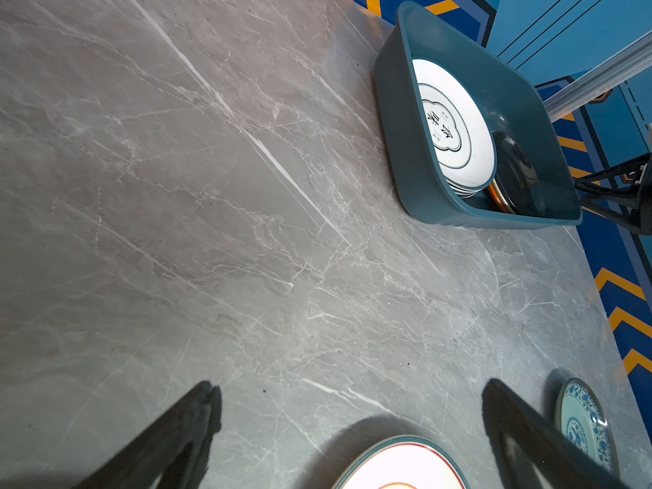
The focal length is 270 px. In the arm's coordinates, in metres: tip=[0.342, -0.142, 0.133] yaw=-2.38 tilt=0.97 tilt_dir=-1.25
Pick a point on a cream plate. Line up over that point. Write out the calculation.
Cream plate: at (405, 462)
Where the gripper would land: (255, 378)
Error right in the picture: about 0.121 m
Error up in the picture: about -0.060 m
Picture right, in the arm's axes = (cos(yaw), sin(yaw)) = (cos(-2.38), sin(-2.38)) = (-0.724, -0.690)
Picture up, in the arm's axes = (-sin(yaw), cos(yaw)) = (0.690, -0.724)
Move = error right * picture right + error up * picture up = 0.121 * (-0.724, -0.690) + (-0.060) * (0.690, -0.724) = (-0.129, -0.040) m
New position = tip + move = (0.342, -0.142) + (-0.129, -0.040) = (0.213, -0.182) m
Length of the move = sqrt((-0.129)^2 + (-0.040)^2) = 0.135 m
Lined up to begin with (within 0.02 m)? 0.135 >= 0.02, so no
